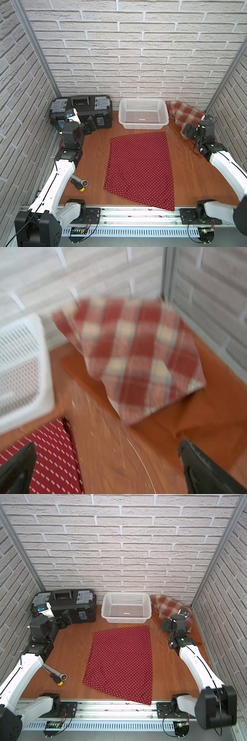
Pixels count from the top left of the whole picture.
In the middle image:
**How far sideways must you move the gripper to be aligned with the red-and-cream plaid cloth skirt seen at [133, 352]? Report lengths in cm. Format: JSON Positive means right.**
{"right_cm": 4.4}

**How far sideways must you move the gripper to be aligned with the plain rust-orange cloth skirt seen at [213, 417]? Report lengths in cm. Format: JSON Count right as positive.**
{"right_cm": 18.2}

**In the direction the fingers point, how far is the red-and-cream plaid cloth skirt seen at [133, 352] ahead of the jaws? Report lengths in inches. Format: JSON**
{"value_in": 9.5}

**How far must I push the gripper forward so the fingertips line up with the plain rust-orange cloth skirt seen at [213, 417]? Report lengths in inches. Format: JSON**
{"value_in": 5.5}

